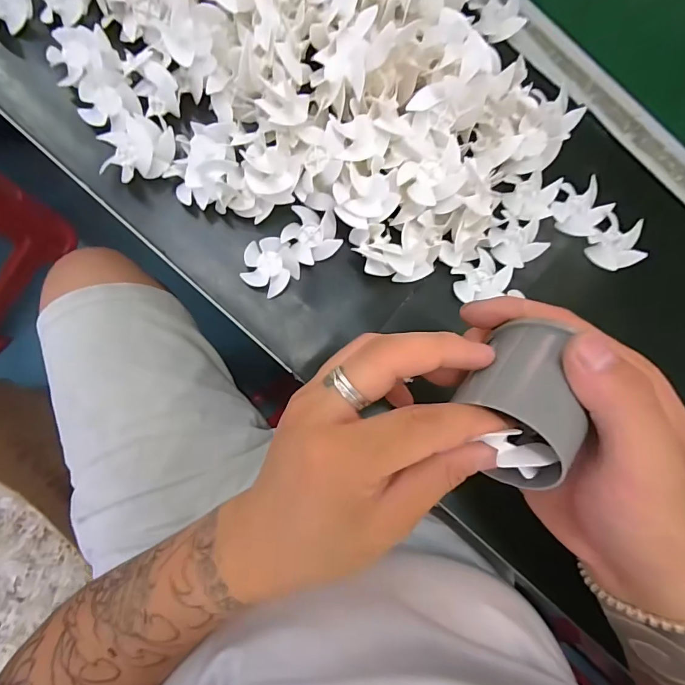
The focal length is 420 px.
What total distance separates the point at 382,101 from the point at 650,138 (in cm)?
22.9

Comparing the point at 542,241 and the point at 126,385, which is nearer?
the point at 542,241

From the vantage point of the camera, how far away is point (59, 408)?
0.406 m

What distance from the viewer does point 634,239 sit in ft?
1.153

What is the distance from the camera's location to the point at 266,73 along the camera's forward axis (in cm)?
27.7

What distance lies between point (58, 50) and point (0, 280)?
786mm

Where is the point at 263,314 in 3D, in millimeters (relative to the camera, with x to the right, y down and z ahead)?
(-61, -20, 308)

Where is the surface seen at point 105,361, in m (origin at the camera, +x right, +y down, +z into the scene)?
(-0.233, 0.020, 0.382)

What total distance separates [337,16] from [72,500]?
0.469 meters

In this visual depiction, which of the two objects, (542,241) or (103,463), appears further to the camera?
(103,463)

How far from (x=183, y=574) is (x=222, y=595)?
0.027 meters

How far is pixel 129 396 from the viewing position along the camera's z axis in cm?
38.7

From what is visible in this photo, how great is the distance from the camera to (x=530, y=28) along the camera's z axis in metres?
0.356

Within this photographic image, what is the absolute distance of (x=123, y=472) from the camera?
37.5 cm

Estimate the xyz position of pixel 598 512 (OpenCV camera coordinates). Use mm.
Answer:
(104, 71, 184)

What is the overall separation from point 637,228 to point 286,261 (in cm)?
26.5

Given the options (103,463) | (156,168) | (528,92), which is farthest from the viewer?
(103,463)

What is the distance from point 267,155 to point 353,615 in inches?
11.74

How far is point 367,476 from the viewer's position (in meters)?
0.164

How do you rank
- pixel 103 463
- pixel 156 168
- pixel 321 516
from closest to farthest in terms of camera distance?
pixel 321 516, pixel 156 168, pixel 103 463

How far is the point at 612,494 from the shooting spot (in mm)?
175

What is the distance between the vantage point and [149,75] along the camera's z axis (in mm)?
277

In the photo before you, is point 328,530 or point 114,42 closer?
point 328,530
